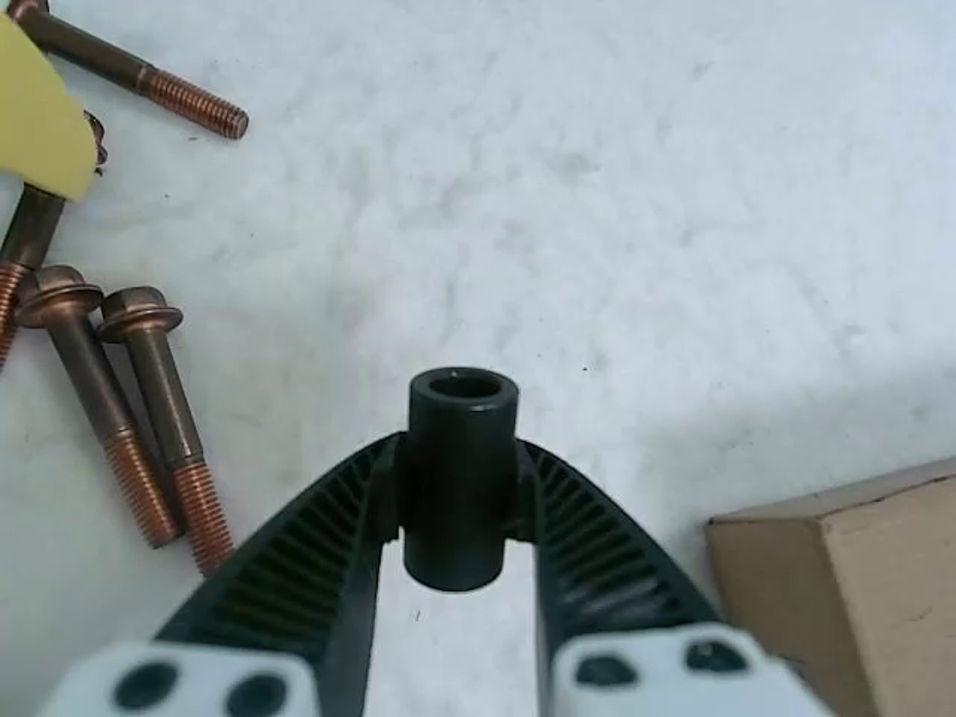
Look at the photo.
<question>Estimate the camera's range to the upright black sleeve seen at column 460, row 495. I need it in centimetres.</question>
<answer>Close to 12.1 centimetres.</answer>
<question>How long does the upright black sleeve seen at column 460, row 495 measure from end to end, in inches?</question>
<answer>Best guess, 1.7 inches.</answer>
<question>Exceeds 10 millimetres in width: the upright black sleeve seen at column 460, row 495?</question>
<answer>Yes</answer>
